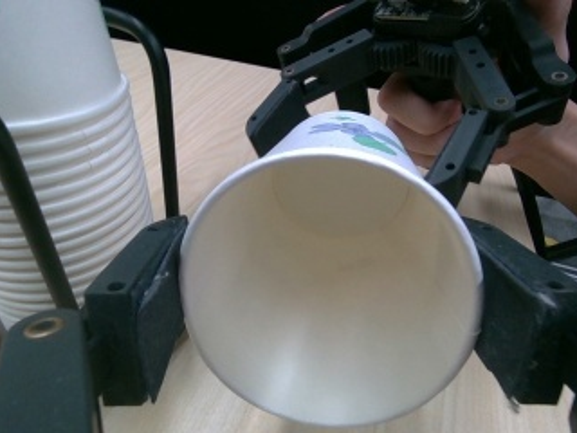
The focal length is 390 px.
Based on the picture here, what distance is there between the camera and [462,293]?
84 mm

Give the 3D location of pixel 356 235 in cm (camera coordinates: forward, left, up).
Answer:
(15.0, -2.6, -0.7)

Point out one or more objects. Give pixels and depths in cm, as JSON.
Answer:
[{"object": "cup", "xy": [329, 298], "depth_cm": 11.8}]

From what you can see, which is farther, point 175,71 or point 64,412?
point 175,71

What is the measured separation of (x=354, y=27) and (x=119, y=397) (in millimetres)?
200

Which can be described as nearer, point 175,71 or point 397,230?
point 397,230

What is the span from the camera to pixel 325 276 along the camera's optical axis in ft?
0.420

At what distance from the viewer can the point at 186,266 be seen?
0.273 feet

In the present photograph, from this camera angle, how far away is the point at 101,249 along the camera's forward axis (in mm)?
142

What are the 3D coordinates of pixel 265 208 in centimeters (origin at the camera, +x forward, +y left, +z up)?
(13.7, 0.8, 0.3)

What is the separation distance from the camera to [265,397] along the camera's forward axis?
8.8 cm

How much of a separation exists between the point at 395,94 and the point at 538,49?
0.072 m

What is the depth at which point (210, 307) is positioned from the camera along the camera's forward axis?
90mm

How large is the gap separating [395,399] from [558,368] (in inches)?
1.26

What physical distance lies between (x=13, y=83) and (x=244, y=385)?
0.097 meters

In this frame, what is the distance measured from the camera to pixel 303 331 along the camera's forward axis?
0.104 meters

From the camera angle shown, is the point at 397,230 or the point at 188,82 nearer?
the point at 397,230

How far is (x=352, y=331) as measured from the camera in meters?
0.103
